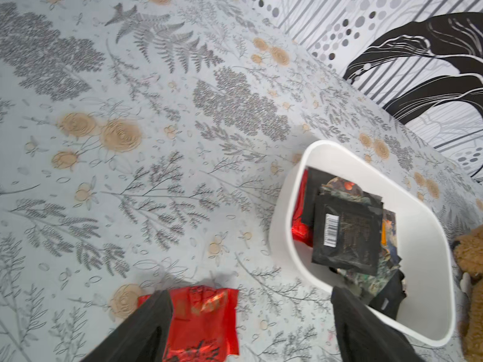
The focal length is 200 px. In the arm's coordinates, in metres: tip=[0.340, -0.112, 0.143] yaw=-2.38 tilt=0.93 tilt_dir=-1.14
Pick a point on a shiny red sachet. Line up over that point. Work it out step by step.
Shiny red sachet: pixel (202, 323)
Going straight down, the gripper lands at: (196, 284)
Error right in the image ≈ 0.004 m
Error up in the image ≈ -0.029 m
Image right, in the arm's axes = (cos(yaw), sin(yaw)) = (cos(-2.38), sin(-2.38)) = (-0.724, -0.690)
Image up, in the arm's axes = (-sin(yaw), cos(yaw)) = (0.690, -0.724)
Move = error right × image right + error up × image up = 0.004 × (-0.724, -0.690) + (-0.029) × (0.690, -0.724) = (-0.023, 0.018) m
New position = tip + move = (0.340, -0.112) + (-0.023, 0.018) = (0.317, -0.094) m
Length of the move = √((-0.023)² + 0.018²) = 0.029 m
Lined up to begin with (within 0.02 m)? 0.029 ≥ 0.02, so no
